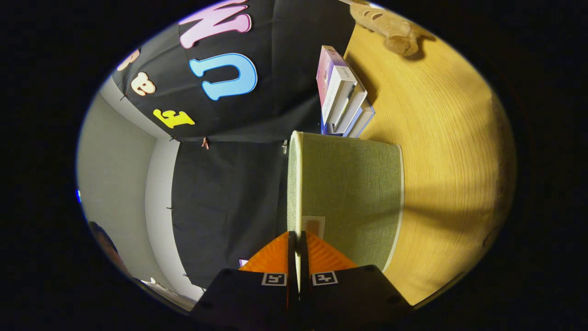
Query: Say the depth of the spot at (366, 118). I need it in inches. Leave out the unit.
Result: 11.3
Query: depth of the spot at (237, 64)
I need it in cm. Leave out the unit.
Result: 43.7
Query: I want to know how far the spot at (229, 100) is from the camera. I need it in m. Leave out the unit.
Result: 0.706
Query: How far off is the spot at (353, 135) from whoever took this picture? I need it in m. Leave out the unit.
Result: 0.355
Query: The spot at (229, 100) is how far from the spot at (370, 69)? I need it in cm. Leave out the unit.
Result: 74.8
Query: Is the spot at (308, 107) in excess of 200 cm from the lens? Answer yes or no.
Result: No
